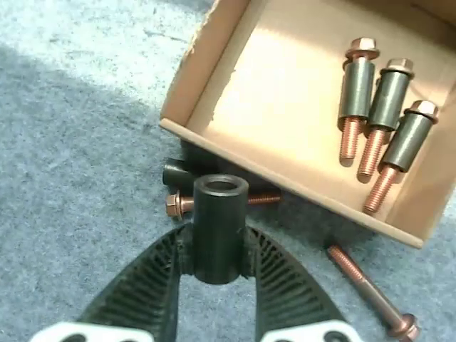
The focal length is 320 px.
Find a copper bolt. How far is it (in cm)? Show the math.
Pixel: (374, 144)
Endpoints: (365, 175), (379, 129)
Span in the image = √((379 − 365)² + (175 − 129)²) = 48 px
True span ≈ 3.0 cm
Depth = focal length × true span ÷ span in the image = 320 × 3.0 ÷ 48 = 20.0 cm
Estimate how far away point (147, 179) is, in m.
0.22
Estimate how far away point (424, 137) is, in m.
0.20
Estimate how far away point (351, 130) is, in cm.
20.3
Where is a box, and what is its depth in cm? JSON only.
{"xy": [254, 94], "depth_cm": 21.8}
